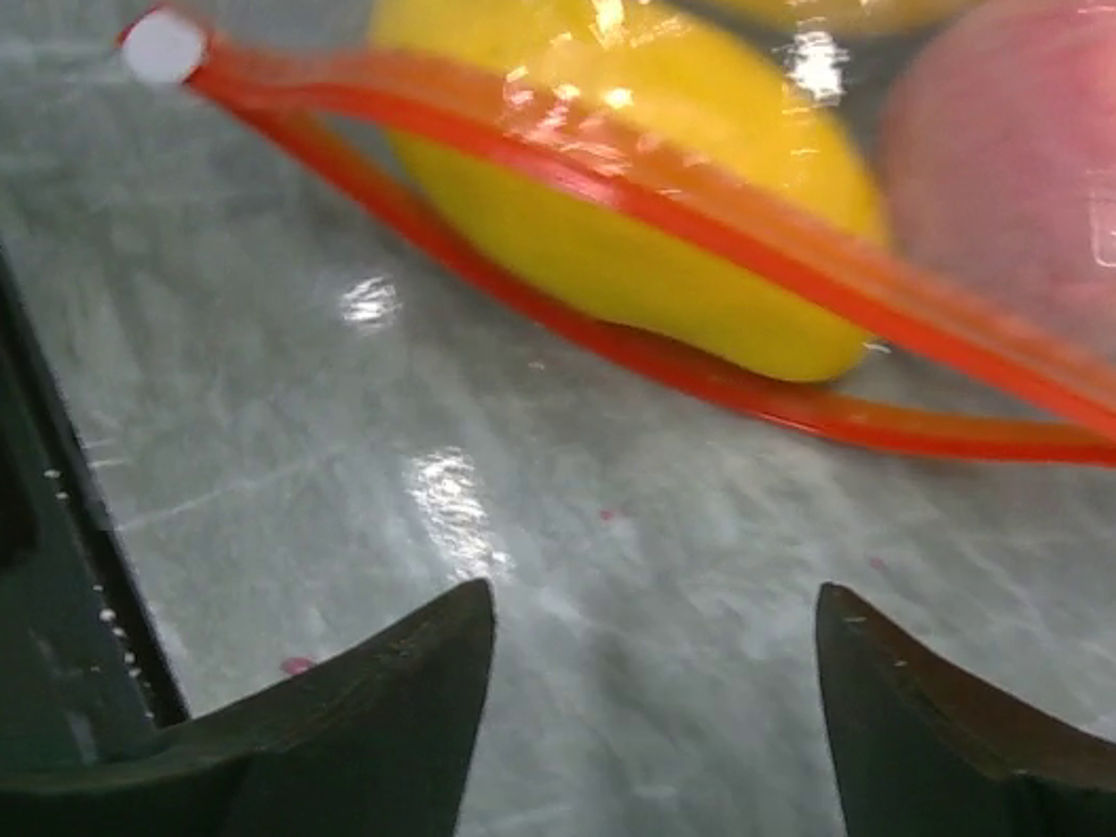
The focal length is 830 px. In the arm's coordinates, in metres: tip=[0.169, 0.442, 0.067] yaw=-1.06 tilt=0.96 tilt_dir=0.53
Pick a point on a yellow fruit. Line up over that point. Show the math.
Yellow fruit: pixel (660, 70)
Going straight down, the gripper lands at: (666, 595)
Offset right in the image ~ 0.001 m
Offset up in the image ~ 0.097 m
Image right, in the arm's axes = (cos(yaw), sin(yaw)) = (cos(-1.06), sin(-1.06)) = (0.489, -0.872)
Image up, in the arm's axes = (-sin(yaw), cos(yaw)) = (0.872, 0.489)
Move = offset right * image right + offset up * image up = 0.001 * (0.489, -0.872) + 0.097 * (0.872, 0.489) = (0.085, 0.047) m
Goal = tip + move = (0.169, 0.442) + (0.085, 0.047) = (0.254, 0.489) m
Distance to move = sqrt(0.085**2 + 0.047**2) = 0.097 m
Already lined up (within 0.02 m)? 0.097 >= 0.02, so no
